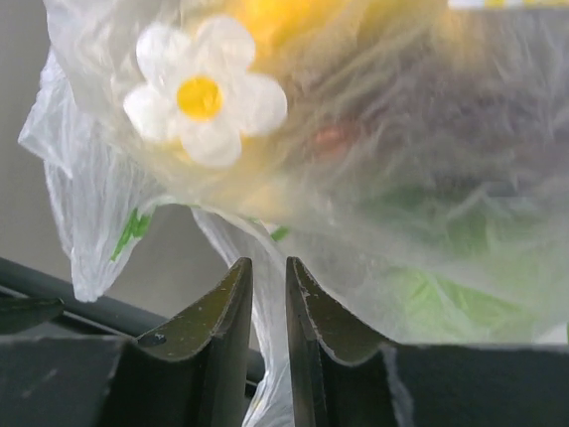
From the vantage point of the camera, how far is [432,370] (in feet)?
0.107

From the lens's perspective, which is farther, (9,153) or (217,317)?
(9,153)

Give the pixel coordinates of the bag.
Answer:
(259,239)

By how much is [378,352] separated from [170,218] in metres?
0.271

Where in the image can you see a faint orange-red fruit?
(330, 139)

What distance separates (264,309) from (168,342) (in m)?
0.202

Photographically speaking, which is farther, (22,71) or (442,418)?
(22,71)

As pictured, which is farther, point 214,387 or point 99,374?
point 214,387

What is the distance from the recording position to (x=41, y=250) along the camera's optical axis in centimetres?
31.7

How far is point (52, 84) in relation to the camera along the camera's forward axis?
241mm

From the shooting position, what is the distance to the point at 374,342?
0.251ft

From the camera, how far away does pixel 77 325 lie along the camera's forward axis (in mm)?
323

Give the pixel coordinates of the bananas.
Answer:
(288, 0)

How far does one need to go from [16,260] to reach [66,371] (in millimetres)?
361

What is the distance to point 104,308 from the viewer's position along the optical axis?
0.315 meters

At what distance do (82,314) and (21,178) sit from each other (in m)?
0.122

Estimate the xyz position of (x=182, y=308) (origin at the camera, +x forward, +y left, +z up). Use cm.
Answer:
(30.0, 7.9, -7.4)

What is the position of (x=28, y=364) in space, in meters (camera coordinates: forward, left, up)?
(0.032, 0.021, -0.013)

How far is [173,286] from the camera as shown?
299 millimetres

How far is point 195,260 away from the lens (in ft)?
0.955
